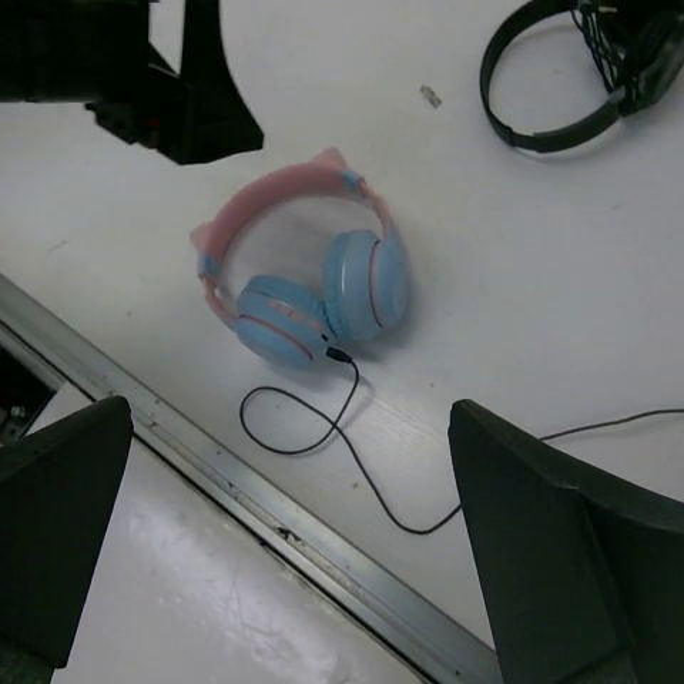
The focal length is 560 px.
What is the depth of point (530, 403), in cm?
41.9
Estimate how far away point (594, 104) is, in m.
0.49
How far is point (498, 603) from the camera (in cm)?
11.2
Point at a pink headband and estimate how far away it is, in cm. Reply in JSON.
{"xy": [327, 174], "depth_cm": 52.0}
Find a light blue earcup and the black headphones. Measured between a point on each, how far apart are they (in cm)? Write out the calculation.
Light blue earcup: at (282, 324), depth ~ 42.4 cm
Black headphones: at (640, 49), depth ~ 42.7 cm
Offset in the image plane ~ 34.8 cm
Depth offset = 42.7 - 42.4 = 0.3 cm
Distance = sqrt(offset in the image plane**2 + depth offset**2) = sqrt(34.8**2 + 0.3**2) = 34.8 cm
